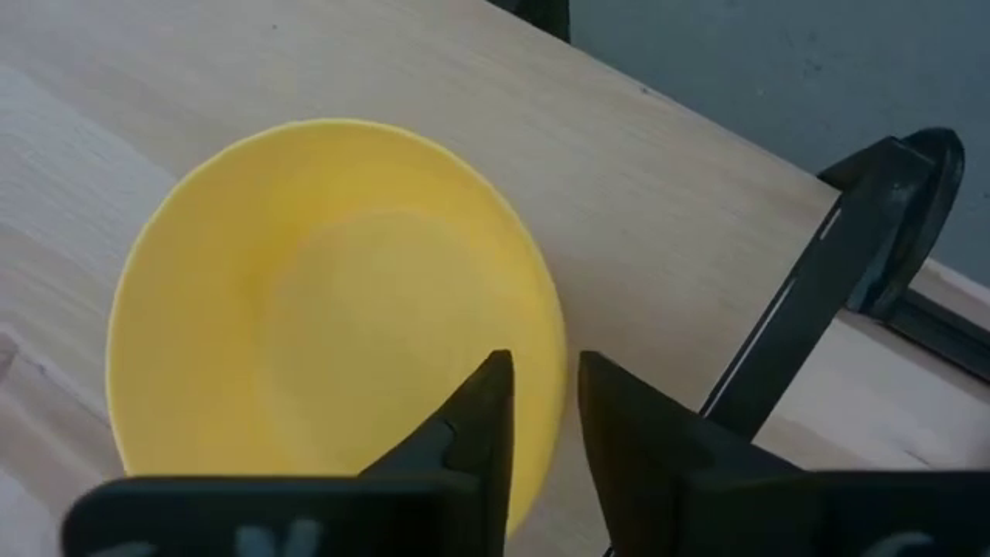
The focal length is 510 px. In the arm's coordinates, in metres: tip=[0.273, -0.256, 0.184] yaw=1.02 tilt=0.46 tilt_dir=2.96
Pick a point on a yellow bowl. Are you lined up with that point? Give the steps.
Yellow bowl: at (334, 273)
Where the gripper would land: (556, 351)
Error right in the image ~ -0.069 m
Error up in the image ~ 0.023 m
Image right, in the arm's axes = (cos(yaw), sin(yaw)) = (cos(1.02), sin(1.02)) = (0.523, 0.852)
Image up, in the arm's axes = (-sin(yaw), cos(yaw)) = (-0.852, 0.523)
Move = error right * image right + error up * image up = -0.069 * (0.523, 0.852) + 0.023 * (-0.852, 0.523) = (-0.056, -0.047) m
Target = tip + move = (0.273, -0.256) + (-0.056, -0.047) = (0.217, -0.303) m
Length of the move = sqrt((-0.056)**2 + (-0.047)**2) = 0.073 m
Lined up (within 0.02 m)? 0.073 >= 0.02, so no
